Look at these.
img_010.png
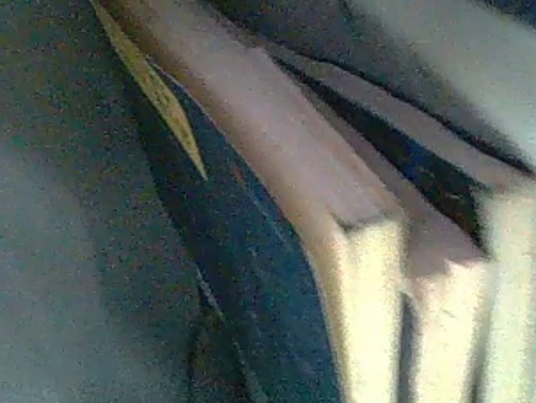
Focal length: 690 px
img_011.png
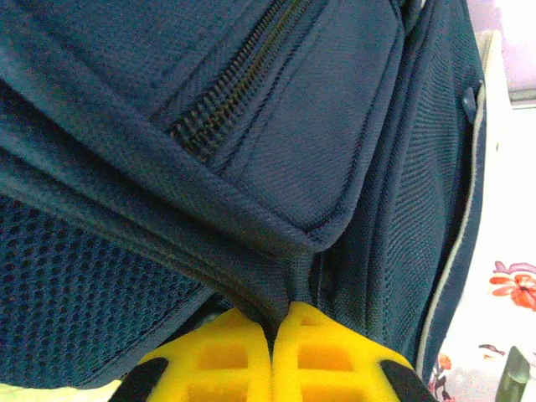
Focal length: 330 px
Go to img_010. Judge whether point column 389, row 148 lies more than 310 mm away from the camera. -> nope
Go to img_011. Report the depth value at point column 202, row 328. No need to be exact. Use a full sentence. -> The camera sees point column 202, row 328 at a depth of 76 mm.
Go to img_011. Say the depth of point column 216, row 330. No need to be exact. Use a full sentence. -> The distance from the camera to point column 216, row 330 is 75 mm.
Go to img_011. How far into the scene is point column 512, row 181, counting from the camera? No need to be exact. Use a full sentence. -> The picture puts point column 512, row 181 at a depth of 646 mm.
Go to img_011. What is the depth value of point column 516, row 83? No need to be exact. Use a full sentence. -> The distance between the lens and point column 516, row 83 is 625 mm.
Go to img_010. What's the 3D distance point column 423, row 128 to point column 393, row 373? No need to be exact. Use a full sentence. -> From point column 423, row 128 to point column 393, row 373 it is 49 mm.
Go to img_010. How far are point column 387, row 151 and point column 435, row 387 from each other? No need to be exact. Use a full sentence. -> The straight-line distance between point column 387, row 151 and point column 435, row 387 is 48 mm.
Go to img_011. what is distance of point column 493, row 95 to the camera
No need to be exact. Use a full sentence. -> The camera is separated from point column 493, row 95 by 413 mm.
